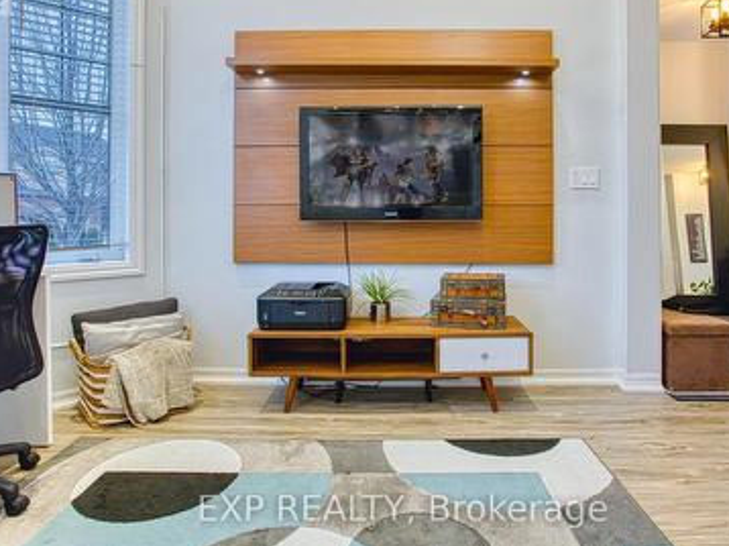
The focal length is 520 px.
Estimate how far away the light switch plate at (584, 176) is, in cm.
312.9
